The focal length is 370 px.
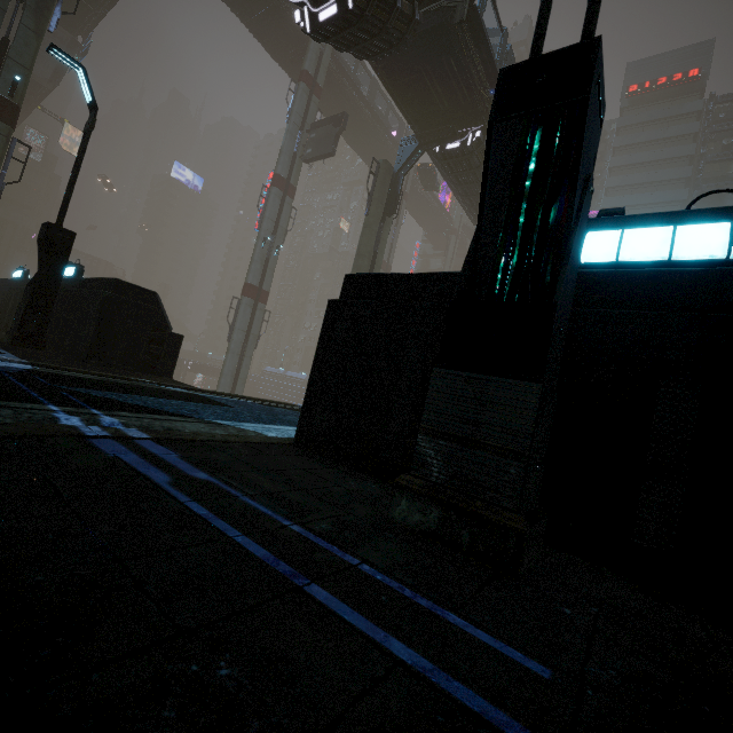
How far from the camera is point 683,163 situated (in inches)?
1817

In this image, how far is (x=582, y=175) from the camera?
219cm

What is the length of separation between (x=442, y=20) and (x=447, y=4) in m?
0.60

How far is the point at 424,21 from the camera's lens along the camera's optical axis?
16.4 metres

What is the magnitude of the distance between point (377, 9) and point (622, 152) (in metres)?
53.5

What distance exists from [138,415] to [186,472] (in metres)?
1.87

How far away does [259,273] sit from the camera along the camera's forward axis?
28.6 metres

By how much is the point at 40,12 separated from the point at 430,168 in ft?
93.4

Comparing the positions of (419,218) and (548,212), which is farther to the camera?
(419,218)

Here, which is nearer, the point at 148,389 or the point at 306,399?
the point at 306,399

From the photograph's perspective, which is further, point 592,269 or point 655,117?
point 655,117

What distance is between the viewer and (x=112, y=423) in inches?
122

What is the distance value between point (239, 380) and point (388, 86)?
2145 centimetres

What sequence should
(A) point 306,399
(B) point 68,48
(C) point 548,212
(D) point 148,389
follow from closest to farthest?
(C) point 548,212 → (A) point 306,399 → (D) point 148,389 → (B) point 68,48

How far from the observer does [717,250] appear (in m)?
2.30

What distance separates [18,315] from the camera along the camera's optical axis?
8570mm

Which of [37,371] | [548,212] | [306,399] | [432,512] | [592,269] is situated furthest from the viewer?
[37,371]

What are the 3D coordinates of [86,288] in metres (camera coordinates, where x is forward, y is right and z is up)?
(9.02, -6.89, 1.93)

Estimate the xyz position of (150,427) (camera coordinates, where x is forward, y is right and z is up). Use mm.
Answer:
(3312, -1951, -554)

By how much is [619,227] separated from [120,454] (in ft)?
12.4

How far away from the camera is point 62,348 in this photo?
341 inches

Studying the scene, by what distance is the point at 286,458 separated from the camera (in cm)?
327

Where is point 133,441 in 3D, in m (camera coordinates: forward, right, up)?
(2.65, -1.69, -0.54)
